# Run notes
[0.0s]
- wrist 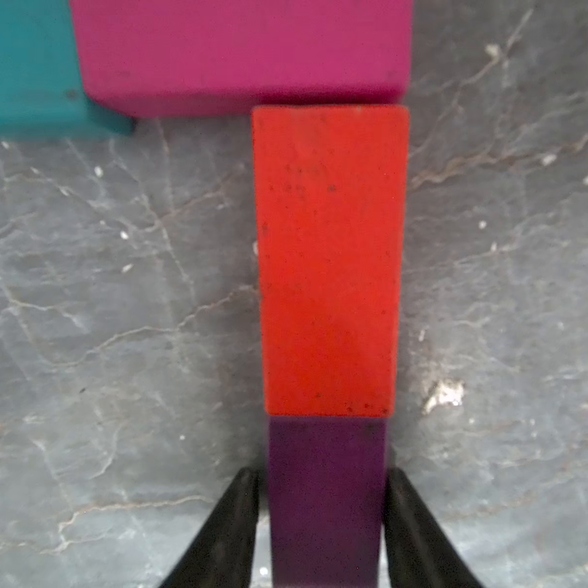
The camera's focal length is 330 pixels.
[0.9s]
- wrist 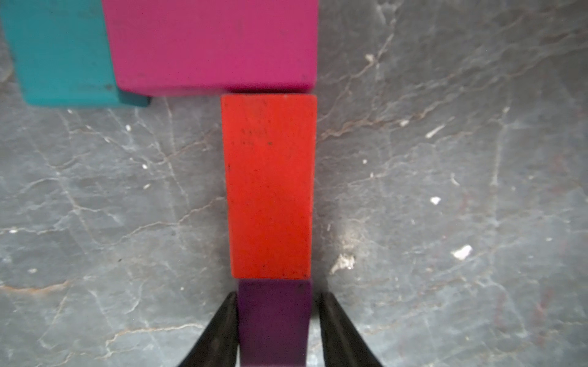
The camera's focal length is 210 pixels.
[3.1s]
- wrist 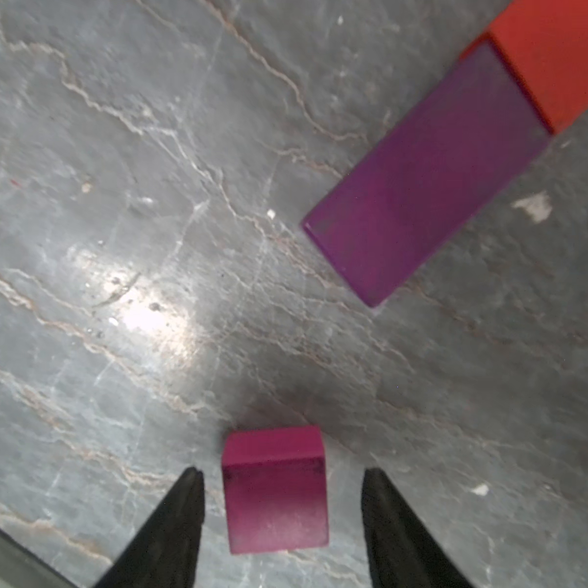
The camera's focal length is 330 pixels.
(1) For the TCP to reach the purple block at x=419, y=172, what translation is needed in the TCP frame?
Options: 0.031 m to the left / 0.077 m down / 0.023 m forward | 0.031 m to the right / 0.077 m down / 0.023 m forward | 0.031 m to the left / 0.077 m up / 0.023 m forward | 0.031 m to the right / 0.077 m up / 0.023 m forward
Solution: 0.031 m to the right / 0.077 m up / 0.023 m forward
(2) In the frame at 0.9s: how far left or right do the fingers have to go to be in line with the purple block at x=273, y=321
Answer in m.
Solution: 0.005 m to the left
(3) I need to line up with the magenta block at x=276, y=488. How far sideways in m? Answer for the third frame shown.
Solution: 0.005 m to the left
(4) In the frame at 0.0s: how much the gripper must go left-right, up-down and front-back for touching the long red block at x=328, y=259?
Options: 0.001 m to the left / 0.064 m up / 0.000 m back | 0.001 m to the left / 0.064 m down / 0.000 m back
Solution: 0.001 m to the left / 0.064 m up / 0.000 m back
